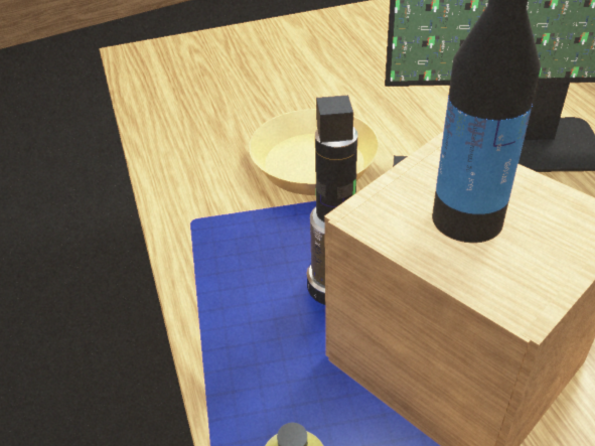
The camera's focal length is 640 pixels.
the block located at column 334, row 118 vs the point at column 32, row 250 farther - The point at column 32, row 250.
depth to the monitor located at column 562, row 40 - 107.3 cm.
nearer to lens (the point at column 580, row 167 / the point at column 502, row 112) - The point at column 502, row 112.
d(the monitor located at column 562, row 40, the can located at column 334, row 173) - 54.8 cm.
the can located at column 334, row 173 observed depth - 79.0 cm.
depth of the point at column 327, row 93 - 139.4 cm.
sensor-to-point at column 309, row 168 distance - 118.4 cm.
